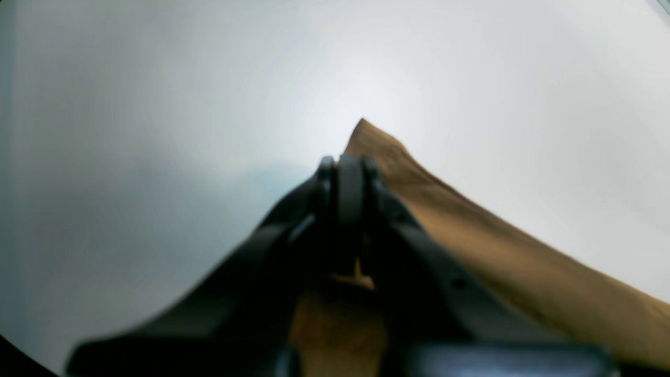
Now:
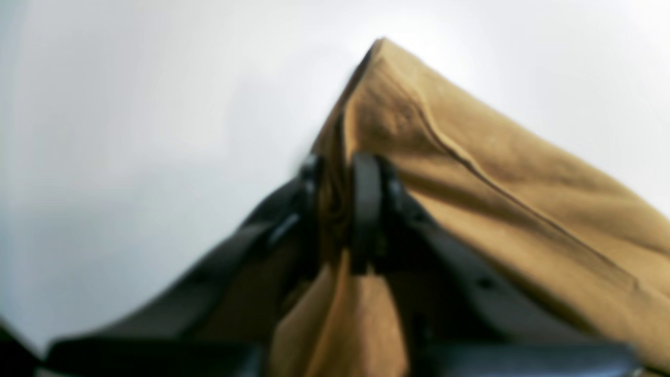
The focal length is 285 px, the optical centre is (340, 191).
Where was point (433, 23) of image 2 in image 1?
[291, 143]
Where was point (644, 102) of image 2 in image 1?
[446, 166]
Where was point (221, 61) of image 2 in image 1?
[154, 190]
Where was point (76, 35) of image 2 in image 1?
[62, 189]
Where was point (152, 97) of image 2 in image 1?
[111, 219]
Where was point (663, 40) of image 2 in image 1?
[458, 122]
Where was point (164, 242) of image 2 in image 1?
[122, 309]
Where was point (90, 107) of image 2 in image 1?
[73, 231]
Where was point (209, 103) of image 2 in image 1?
[147, 217]
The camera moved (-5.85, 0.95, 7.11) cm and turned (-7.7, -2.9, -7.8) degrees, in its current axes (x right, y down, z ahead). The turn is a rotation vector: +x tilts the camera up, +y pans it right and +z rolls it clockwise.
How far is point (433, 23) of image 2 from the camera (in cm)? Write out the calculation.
Match in image 1: (291, 143)
Lens distortion: small
Corrected for the turn = (291, 143) rotated by (7.7, 2.9, 7.8) degrees = (314, 98)
Parallax in x = 314 - 433 = -119 px
Pixels from centre = 314 - 340 = -26 px
Depth = (focal length * move right - pixels from centre * move ahead) / parallax = (285 * (-5.85) - (-26) * 7.11) / (-119) = (-1667.25 - (-184.86)) / (-119) = -1482.39 / (-119) = 12.5 cm
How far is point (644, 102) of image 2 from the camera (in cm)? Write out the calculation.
Match in image 1: (446, 166)
Lens distortion: too large to triangulate
Estimated depth: about 14.3 cm
